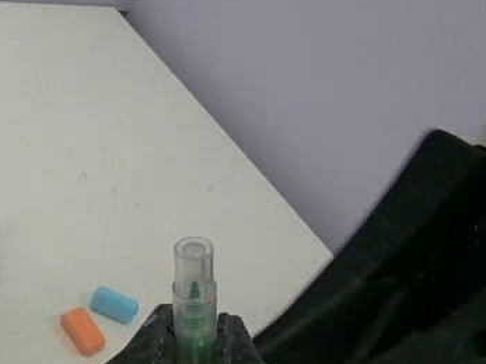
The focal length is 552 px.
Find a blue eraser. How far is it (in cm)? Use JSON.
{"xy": [112, 304], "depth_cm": 50.8}
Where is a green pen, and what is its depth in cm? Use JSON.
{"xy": [195, 290], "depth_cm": 11.5}
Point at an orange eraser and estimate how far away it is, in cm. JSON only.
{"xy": [83, 331], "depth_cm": 47.4}
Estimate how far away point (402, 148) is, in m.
0.733
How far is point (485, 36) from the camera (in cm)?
63.9
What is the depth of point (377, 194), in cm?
77.2
